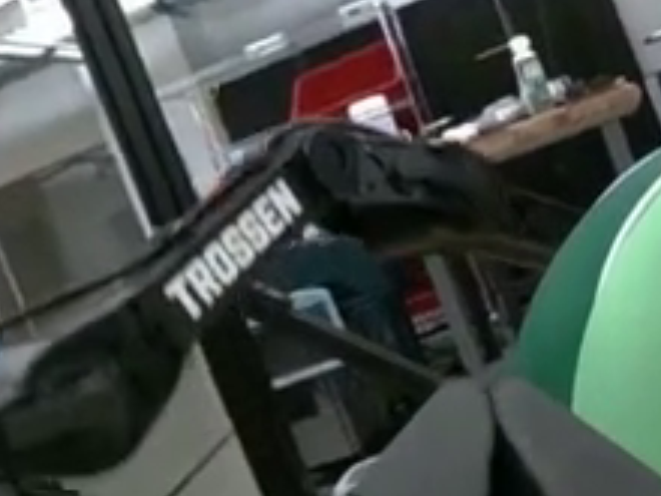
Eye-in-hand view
Operator: whats closer to the camera pixel <455, 37> or pixel <295, 220>
Return JSON.
Robot: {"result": "pixel <295, 220>"}
Operator: whats closer to the camera pixel <353, 184> or pixel <641, 311>
Return JSON.
Robot: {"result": "pixel <641, 311>"}
Operator: whats closer to the camera pixel <286, 440> or pixel <407, 434>
Return JSON.
Robot: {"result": "pixel <407, 434>"}
Operator: camera to pixel <229, 386> distance pls
[cm] Return JSON.
Robot: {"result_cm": 82.6}
Operator: How far is pixel <407, 434> to pixel <353, 184>? [cm] Return JSON.
Robot: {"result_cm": 46.4}
